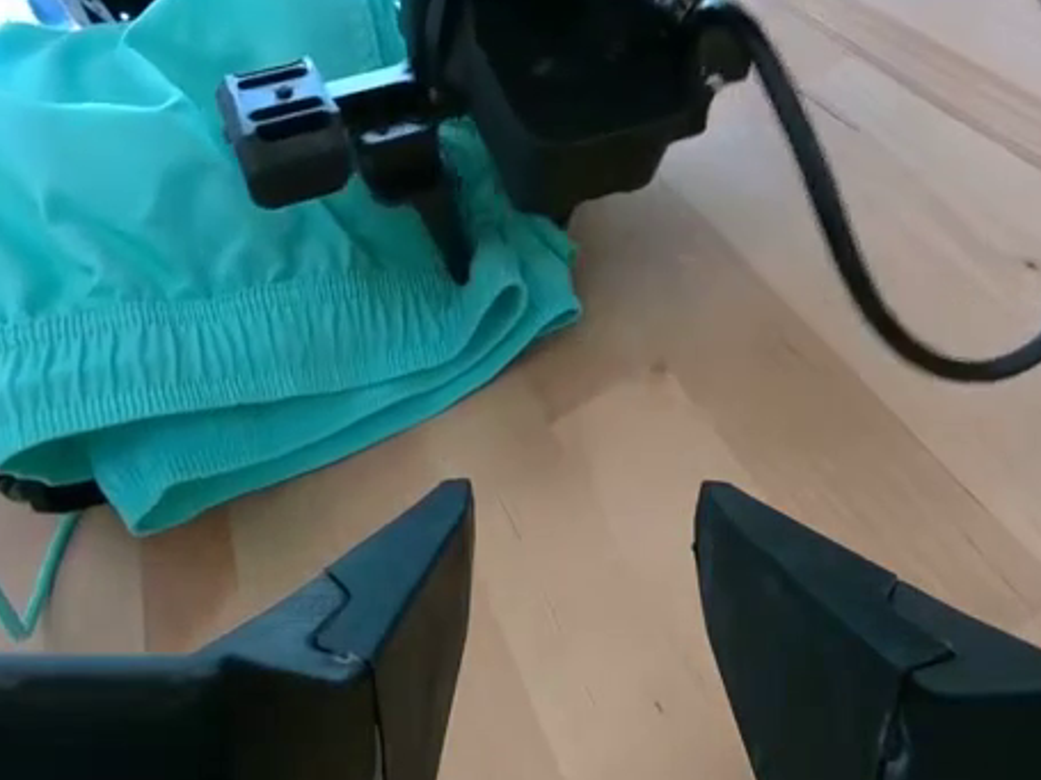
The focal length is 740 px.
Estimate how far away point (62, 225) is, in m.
0.269
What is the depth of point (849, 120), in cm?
30.0
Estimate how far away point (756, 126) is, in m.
0.318
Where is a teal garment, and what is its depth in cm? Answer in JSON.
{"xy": [186, 341], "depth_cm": 27.0}
